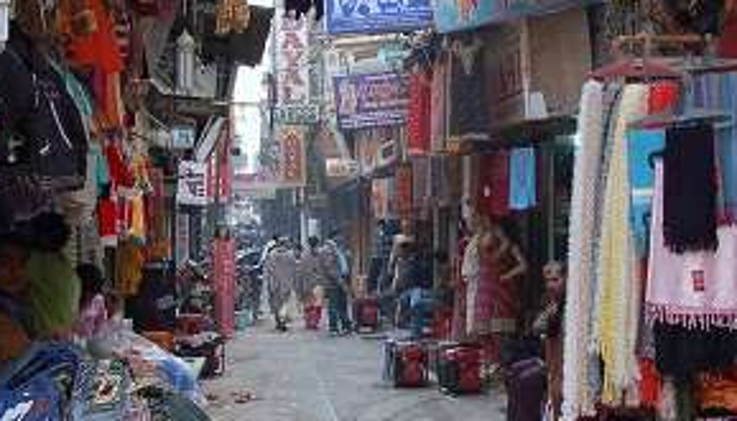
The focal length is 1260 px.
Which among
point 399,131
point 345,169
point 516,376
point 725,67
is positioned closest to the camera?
point 725,67

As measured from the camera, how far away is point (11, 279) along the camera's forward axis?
281 inches

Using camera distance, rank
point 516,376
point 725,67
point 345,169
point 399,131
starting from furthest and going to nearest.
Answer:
point 345,169, point 399,131, point 516,376, point 725,67

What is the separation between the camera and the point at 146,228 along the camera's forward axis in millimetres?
13860

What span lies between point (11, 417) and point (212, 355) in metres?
12.6

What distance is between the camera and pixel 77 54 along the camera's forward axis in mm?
7144

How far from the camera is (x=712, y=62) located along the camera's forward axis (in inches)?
240

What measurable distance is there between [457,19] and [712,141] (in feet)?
19.4

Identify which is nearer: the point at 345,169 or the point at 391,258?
the point at 391,258

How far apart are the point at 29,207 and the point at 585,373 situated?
273 cm

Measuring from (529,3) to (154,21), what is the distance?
3.36 meters

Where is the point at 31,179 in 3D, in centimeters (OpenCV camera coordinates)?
(-138, -13, 538)

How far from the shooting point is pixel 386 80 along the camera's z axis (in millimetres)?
22012

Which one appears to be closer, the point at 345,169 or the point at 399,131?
the point at 399,131

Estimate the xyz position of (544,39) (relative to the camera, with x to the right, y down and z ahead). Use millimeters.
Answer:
(1736, -1683, 12342)

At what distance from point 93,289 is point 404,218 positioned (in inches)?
605

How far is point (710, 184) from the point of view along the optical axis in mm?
5597

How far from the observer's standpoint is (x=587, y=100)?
6.26m

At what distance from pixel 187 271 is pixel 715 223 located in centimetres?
1688

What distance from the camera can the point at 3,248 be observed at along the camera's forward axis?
23.1 ft

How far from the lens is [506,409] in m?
13.7

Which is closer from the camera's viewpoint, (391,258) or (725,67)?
(725,67)

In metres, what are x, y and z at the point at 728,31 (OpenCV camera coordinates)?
(2.27, -1.13, 7.81)
